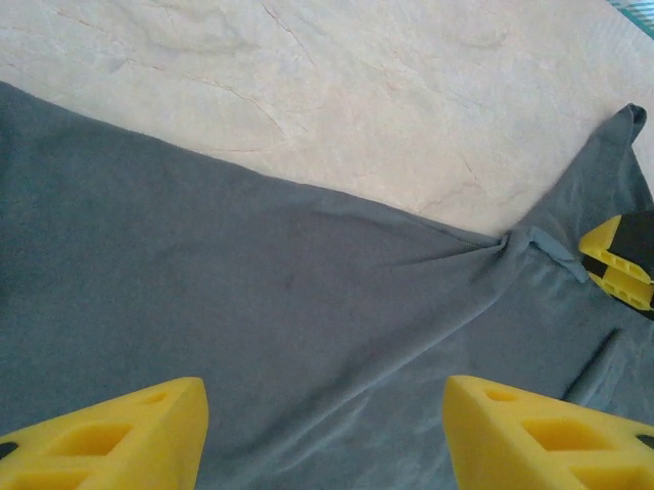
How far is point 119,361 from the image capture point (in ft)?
0.678

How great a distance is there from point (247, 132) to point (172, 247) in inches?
3.31

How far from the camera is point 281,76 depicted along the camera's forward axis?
0.260 metres

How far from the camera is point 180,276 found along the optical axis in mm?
224

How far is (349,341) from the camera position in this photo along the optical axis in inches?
10.46

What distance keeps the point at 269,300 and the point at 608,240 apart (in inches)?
10.85

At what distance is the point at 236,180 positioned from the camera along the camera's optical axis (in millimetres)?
242

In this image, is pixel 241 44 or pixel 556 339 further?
pixel 556 339

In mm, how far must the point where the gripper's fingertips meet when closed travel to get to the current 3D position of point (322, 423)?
177

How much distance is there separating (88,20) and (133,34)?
0.022 metres

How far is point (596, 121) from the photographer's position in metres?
0.409

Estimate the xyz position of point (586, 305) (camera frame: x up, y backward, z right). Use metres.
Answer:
(-0.056, -0.376, 0.251)

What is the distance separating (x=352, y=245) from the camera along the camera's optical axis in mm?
272

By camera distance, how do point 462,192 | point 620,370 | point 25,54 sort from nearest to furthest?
1. point 25,54
2. point 462,192
3. point 620,370

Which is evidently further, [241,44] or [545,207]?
[545,207]

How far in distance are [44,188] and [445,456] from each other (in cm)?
30.5

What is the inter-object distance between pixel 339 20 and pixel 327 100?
0.062m

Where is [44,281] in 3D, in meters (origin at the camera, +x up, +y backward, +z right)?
(-0.017, -0.196, -0.136)

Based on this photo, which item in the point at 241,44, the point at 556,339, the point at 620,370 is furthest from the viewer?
the point at 620,370

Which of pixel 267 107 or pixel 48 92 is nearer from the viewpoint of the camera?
pixel 48 92

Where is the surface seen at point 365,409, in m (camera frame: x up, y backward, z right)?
(-0.109, -0.265, 0.029)

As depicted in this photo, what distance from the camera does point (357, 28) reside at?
289 mm

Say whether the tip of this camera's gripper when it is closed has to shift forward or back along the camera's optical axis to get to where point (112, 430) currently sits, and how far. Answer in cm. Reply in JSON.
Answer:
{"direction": "back", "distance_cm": 2.2}

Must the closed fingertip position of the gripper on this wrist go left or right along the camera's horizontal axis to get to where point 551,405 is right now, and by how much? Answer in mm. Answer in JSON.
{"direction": "right", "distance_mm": 42}

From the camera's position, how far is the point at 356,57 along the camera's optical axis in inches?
11.27

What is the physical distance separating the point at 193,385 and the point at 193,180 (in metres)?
0.167

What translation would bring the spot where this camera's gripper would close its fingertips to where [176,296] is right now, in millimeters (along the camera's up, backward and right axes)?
(7, -129, -81)
